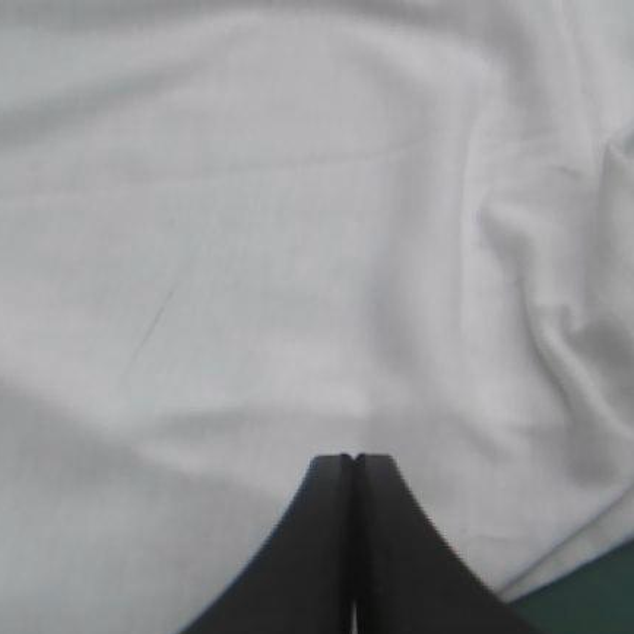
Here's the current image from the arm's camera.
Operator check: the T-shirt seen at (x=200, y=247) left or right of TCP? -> It's left for the T-shirt seen at (x=200, y=247).
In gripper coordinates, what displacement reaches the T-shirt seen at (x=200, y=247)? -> Go 0.039 meters to the left, 0.023 meters up and 0.082 meters forward.
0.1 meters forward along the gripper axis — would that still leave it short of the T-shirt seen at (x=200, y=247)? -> no
